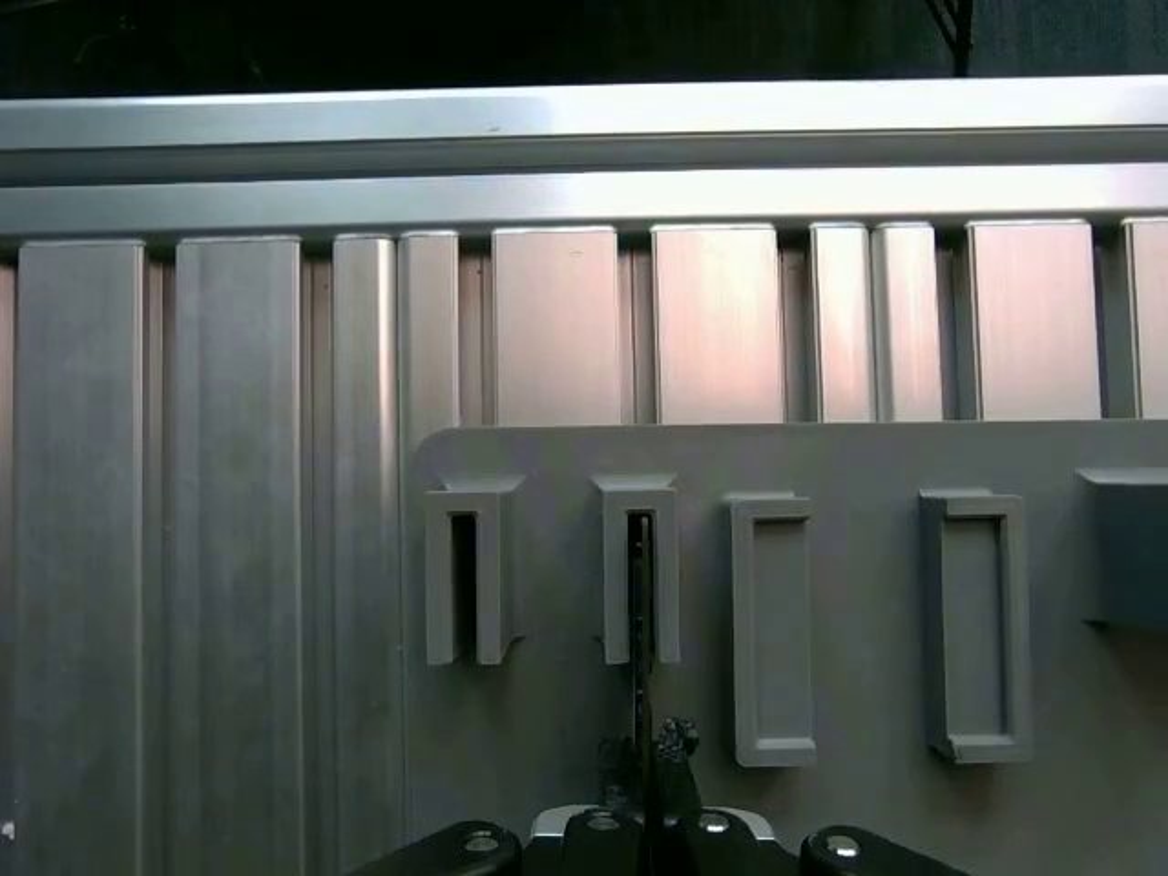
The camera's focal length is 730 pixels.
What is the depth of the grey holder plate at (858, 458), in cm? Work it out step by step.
Physical size ≈ 9.6 cm
Opposite edges: (785, 426), (785, 836)
Apparent size = 836 − 426 = 410 px
Distance = focal length × physical size ÷ apparent size = 730 × 9.6 ÷ 410 = 17.1 cm
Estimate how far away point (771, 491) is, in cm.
16.9
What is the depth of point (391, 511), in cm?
17.5
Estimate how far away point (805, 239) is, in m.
0.182
